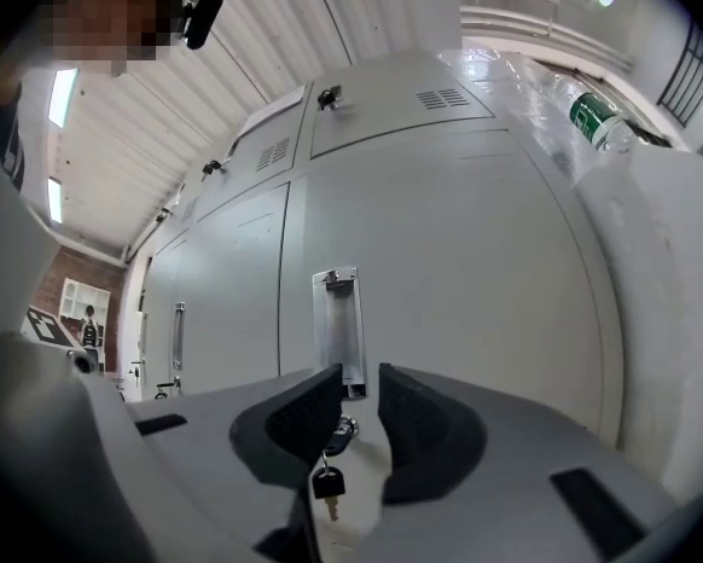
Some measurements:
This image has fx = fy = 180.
> Which sits closer to the camera, the spot at column 307, row 133 or the spot at column 507, row 250, in this frame?
The spot at column 507, row 250.
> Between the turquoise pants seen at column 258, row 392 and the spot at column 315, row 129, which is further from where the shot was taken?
I can't find the turquoise pants in this picture.
> the spot at column 379, row 249 further than 10 cm from cam
Yes.
